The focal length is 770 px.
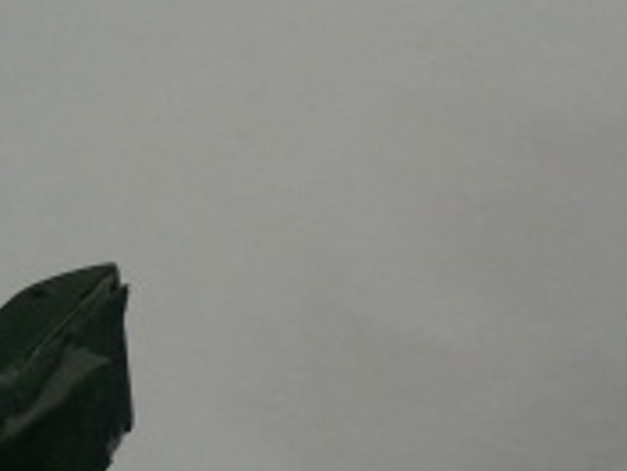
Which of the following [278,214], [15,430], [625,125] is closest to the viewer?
[15,430]

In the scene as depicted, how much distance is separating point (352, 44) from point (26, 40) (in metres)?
0.141

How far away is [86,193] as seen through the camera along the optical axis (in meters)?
0.250

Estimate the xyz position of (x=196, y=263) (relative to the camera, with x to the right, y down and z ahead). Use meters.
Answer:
(-0.032, 0.008, 0.217)

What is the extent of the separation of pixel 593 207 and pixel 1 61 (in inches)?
9.24

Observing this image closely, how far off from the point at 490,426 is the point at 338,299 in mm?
51

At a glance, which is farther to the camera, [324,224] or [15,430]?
[324,224]

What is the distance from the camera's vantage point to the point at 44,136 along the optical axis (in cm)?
27.4

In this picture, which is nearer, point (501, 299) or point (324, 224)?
point (501, 299)

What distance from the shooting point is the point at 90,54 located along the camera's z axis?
0.292 m

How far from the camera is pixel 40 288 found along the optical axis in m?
0.091

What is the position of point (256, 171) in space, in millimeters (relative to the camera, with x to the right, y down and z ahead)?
(-16, -19, 230)

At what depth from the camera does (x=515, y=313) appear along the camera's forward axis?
176mm

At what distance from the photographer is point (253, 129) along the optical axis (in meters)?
0.241

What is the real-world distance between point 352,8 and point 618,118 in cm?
10.1

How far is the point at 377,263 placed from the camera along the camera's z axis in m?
0.197

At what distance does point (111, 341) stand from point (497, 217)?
0.411ft

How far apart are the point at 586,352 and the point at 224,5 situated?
0.185 meters

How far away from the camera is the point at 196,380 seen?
19.5 cm

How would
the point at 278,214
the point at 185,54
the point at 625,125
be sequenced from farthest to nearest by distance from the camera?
the point at 185,54, the point at 278,214, the point at 625,125

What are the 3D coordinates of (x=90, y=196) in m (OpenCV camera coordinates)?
(-0.070, -0.012, 0.248)

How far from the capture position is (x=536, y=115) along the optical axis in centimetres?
20.8

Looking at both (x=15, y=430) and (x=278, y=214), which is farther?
(x=278, y=214)
